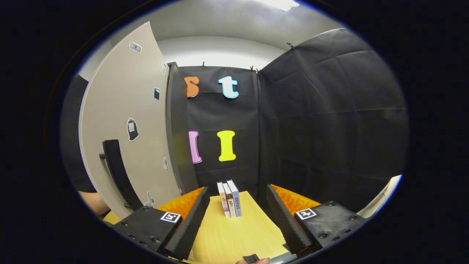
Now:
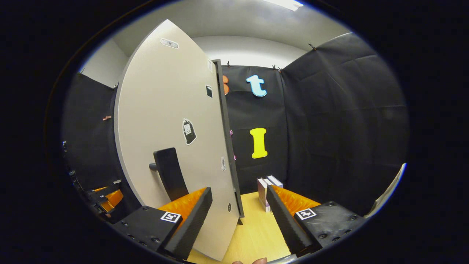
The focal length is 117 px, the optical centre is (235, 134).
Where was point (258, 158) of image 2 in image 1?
[225, 161]
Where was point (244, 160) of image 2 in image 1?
[210, 162]
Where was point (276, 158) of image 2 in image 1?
[246, 162]
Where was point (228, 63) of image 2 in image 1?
[203, 63]
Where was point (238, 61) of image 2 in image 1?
[214, 61]
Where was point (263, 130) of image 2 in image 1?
[232, 133]
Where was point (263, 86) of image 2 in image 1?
[236, 88]
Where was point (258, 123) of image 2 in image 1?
[227, 126]
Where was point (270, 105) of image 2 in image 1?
[243, 107]
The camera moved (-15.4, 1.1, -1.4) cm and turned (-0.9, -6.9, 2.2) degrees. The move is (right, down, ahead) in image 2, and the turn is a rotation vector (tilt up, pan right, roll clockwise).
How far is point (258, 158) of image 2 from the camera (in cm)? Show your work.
Match in image 1: (225, 161)
Lens distortion: small
Corrected for the turn = (225, 161) rotated by (0.9, 6.9, -2.2) degrees = (240, 159)
Disparity in x = 240 − 258 = -18 px
Pixels from centre = 240 − 235 = 5 px
Depth = (focal length × move right − pixels from centre × move ahead) ÷ disparity = (117 × (-15.4) − 5 × (-1.4)) ÷ (-18) = (-1801.8 − (-7)) ÷ (-18) = -1794.8 ÷ (-18) = 99.7 cm
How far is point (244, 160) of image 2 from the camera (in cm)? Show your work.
Match in image 1: (210, 162)
Lens distortion: too large to triangulate
Depth ≈ 97.5 cm
